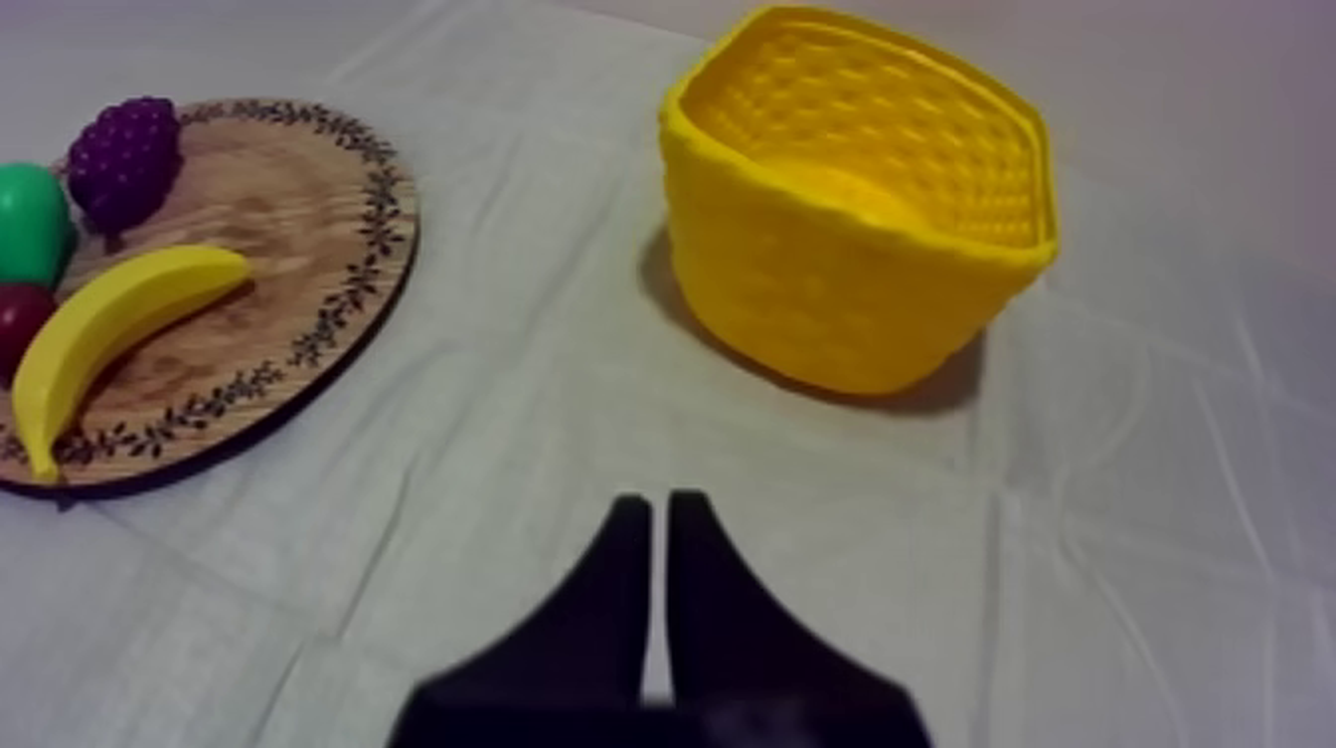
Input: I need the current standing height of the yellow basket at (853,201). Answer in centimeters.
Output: The yellow basket at (853,201) stands 11.1 cm high.
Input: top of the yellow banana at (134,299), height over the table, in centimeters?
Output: Measured up from the table, the highest point of the yellow banana at (134,299) is at 3.9 cm.
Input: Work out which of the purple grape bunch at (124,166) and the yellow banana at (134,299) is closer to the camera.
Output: From the camera's viewpoint, the closer of the purple grape bunch at (124,166) and the yellow banana at (134,299) is the yellow banana.
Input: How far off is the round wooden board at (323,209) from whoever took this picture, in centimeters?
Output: Along the camera's viewing axis, the round wooden board at (323,209) is 38.2 cm out.
